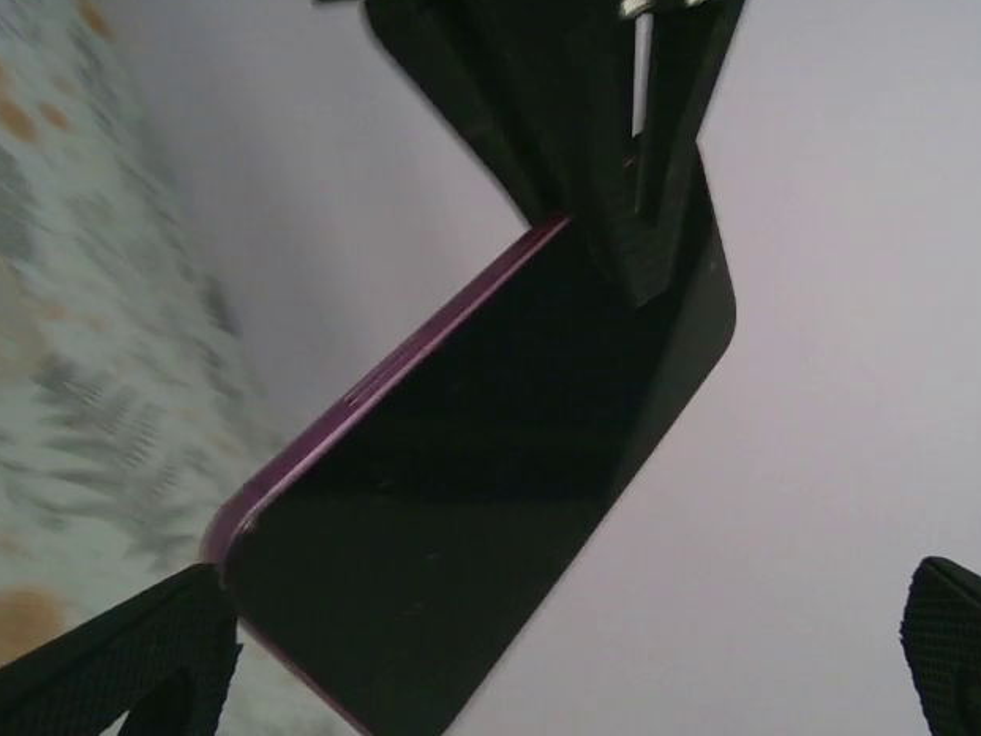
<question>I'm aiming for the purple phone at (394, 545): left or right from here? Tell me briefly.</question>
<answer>From what I can see, left.</answer>
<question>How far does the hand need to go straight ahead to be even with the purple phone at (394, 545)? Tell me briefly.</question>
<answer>It's 23 mm.</answer>
